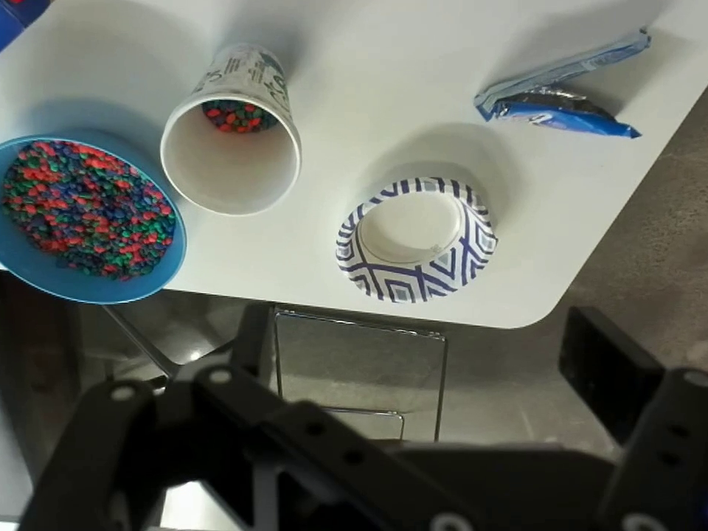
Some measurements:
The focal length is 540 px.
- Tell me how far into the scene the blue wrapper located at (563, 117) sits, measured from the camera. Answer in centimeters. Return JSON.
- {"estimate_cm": 42}
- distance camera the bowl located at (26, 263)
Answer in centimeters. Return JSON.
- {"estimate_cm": 47}
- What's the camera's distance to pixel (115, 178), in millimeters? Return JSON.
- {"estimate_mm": 448}
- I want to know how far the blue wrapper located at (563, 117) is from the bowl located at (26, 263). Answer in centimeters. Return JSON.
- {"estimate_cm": 47}
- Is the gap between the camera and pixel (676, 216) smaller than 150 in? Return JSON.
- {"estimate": true}
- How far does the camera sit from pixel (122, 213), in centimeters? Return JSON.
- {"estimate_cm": 47}
